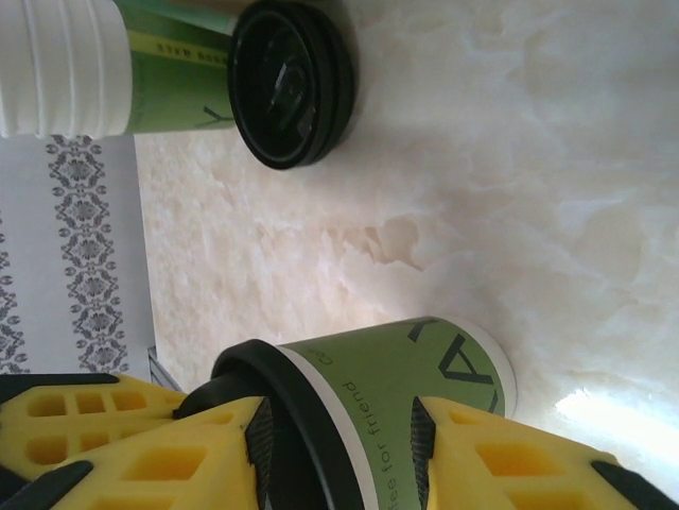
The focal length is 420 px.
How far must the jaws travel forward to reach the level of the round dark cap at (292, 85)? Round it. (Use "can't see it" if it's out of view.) The forward offset of the round dark cap at (292, 85) from the gripper's fingertips along the gripper's axis is 19cm.
